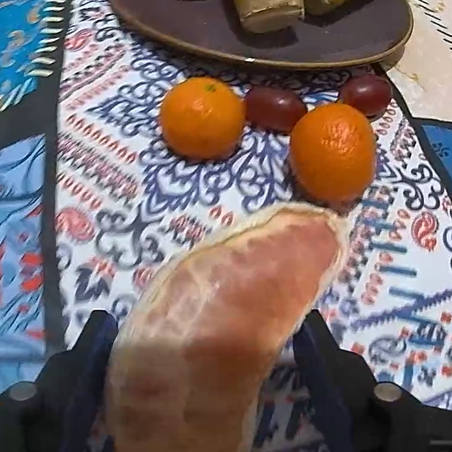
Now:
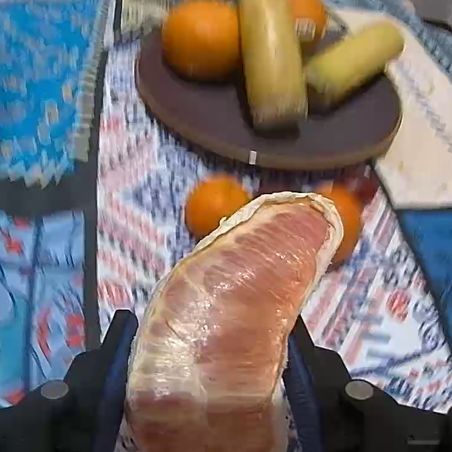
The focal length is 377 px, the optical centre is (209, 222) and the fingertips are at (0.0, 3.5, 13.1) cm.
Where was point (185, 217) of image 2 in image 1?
[162, 127]
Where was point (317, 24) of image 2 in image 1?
out of view
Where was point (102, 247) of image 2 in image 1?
[63, 171]
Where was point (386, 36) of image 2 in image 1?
out of view
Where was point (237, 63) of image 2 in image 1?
out of view
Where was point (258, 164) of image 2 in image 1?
[248, 67]
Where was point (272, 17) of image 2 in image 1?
out of view
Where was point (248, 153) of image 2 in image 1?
[237, 57]
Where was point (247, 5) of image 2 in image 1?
out of view
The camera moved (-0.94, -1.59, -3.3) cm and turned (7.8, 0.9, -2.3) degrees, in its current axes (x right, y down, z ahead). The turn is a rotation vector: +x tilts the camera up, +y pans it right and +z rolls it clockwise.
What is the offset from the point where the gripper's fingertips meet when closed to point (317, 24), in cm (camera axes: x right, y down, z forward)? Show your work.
In image 1: out of view, so can't triangulate
Depth by eye ≈ 24.4 cm
Right of the camera ≈ 8.0 cm
Down from the camera ≈ -14.7 cm
From the fingertips = (right, down, depth) - fingertips = (8.0, -14.7, 24.4) - (0.0, 3.5, 13.1) = (8.0, -18.2, 11.3) cm
Between the fingers? no
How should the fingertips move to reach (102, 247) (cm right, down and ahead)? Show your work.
In image 1: (63, 171)
Lens distortion: too large to triangulate
Depth by eye ≈ 17.7 cm
Right of the camera ≈ -5.2 cm
Down from the camera ≈ 1.2 cm
From the fingertips = (right, down, depth) - fingertips = (-5.2, 1.2, 17.7) - (0.0, 3.5, 13.1) = (-5.2, -2.3, 4.6) cm
Between the fingers? no
